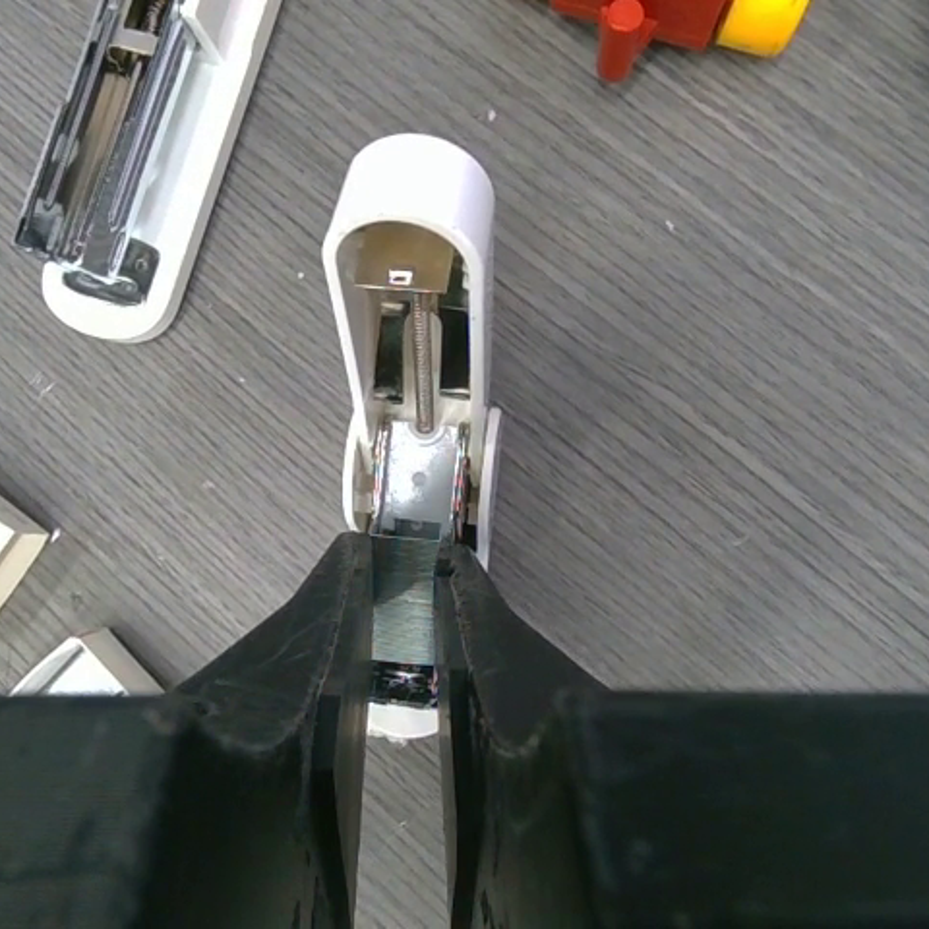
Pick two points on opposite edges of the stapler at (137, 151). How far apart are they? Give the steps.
True size ≈ 3.3 cm
Edge pixels: (53, 123), (220, 180)
Apparent size = √((220 − 53)² + (180 − 123)²) = 176 px
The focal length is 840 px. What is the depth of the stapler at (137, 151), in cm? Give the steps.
Depth = focal length × true size / apparent size = 840 × 3.3 / 176 = 15.8 cm
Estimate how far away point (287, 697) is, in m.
0.079
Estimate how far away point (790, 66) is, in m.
0.172
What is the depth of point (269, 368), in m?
0.180
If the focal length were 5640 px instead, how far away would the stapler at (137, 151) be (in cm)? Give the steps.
Depth = focal length × true size / apparent size = 5640 × 3.3 / 176 = 105.8 cm
